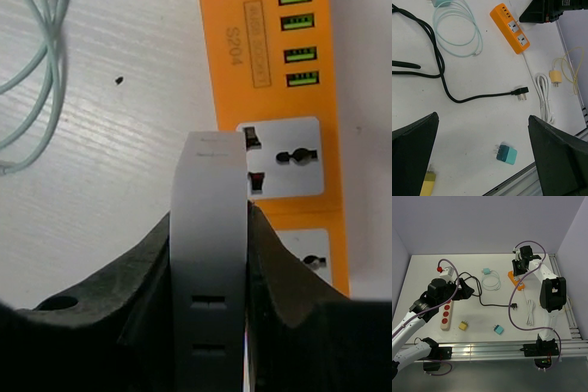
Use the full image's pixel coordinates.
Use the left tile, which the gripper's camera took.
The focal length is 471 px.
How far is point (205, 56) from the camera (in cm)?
21.4
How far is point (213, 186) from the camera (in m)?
0.107
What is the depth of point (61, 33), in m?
0.219
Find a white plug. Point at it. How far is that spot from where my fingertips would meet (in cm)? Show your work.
Where the fingertips would meet: pixel (216, 215), depth ~ 14.9 cm
White plug: pixel (206, 177), depth ~ 10.8 cm
Ahead = object depth - fingertip depth = 10.8 - 14.9 = -4.1 cm
Right of the fingertips ~ -0.1 cm
Down from the fingertips ~ -1.4 cm
Total distance = sqrt(ahead**2 + right**2 + down**2) = sqrt((-4.1)**2 + (-0.1)**2 + (-1.4)**2) = 4.3 cm
